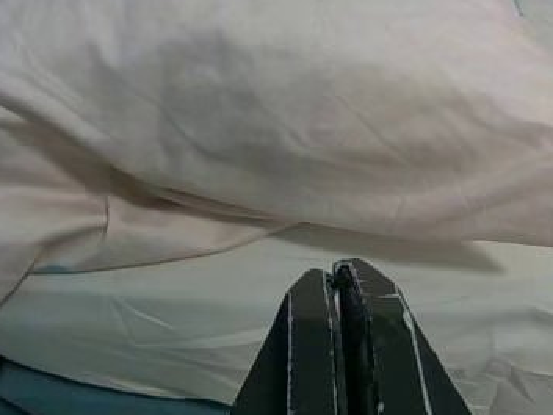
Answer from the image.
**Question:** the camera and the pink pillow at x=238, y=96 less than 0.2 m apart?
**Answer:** no

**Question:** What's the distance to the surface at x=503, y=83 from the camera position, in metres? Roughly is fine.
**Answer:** 0.31 m from the camera.

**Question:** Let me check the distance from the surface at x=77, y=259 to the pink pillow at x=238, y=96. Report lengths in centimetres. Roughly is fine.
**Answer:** I get 17 cm.

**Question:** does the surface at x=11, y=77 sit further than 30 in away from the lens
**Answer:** no

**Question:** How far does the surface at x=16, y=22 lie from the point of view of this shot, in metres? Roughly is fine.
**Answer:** Its depth is about 0.33 m.

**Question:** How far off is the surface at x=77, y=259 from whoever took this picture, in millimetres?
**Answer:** It's about 406 mm away.

